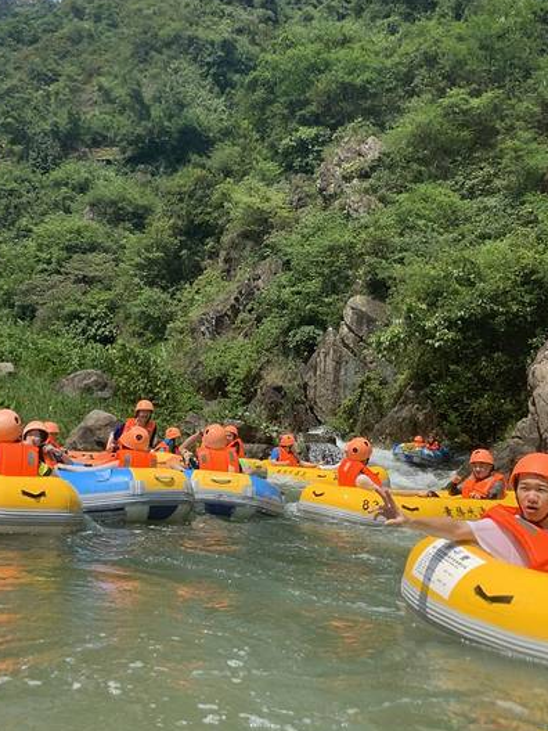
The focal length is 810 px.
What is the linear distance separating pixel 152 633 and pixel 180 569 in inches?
75.7

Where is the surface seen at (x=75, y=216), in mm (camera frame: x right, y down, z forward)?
(-8914, -6690, 36306)

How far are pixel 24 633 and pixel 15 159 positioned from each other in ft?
139

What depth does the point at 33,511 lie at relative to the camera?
7335mm

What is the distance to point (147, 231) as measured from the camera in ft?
105

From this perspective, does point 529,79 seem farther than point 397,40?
No

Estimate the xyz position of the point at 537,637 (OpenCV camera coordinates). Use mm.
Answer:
(1436, 1478, 4488)

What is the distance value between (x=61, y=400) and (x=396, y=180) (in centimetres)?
1260

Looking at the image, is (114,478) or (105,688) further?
(114,478)

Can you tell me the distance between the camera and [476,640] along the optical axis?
4788 millimetres

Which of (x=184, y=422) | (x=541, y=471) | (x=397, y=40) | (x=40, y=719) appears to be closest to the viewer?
(x=40, y=719)

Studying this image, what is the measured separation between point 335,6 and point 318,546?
151 ft

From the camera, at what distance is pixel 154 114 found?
138 feet

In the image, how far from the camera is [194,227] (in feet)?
101

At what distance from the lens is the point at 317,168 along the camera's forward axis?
98.1 ft

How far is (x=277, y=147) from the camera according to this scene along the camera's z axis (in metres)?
32.2

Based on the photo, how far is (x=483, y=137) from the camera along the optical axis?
2329 centimetres

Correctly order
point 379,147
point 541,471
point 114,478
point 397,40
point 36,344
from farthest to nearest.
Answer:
point 397,40 > point 379,147 > point 36,344 > point 114,478 > point 541,471

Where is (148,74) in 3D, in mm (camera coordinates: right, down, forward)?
(-7502, -17460, 48192)

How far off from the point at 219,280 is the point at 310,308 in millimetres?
7756

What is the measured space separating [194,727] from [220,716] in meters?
0.17

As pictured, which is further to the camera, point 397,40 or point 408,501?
point 397,40

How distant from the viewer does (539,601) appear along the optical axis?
15.0 feet
